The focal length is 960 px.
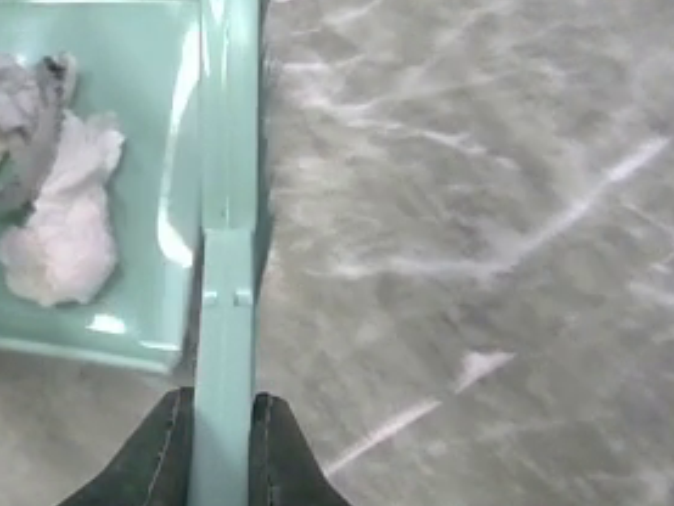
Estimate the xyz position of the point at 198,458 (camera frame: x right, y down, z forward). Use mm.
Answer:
(-18, 26, 119)

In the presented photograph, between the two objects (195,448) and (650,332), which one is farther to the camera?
(650,332)

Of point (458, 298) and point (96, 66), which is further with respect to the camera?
point (458, 298)

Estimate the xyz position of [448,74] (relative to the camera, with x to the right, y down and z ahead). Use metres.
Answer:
(0.047, -0.075, 0.414)

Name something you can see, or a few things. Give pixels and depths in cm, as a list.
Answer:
- brush (227, 132): 14.4 cm
- paper scraps (27, 171): 35.0 cm

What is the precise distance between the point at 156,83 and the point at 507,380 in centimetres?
18.6

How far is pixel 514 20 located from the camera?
1.379 ft

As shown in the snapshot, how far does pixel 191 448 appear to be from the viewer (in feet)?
0.39

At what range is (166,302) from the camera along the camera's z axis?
38.0 centimetres

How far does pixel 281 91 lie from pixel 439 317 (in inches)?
4.55

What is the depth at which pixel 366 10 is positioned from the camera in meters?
0.41

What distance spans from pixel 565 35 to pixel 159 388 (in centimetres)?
22.8

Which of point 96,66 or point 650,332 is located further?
point 650,332

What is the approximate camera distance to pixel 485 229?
0.41 m

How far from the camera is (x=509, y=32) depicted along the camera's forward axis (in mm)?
419

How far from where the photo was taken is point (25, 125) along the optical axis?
0.34m

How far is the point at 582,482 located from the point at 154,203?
8.19 inches

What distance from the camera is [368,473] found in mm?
389
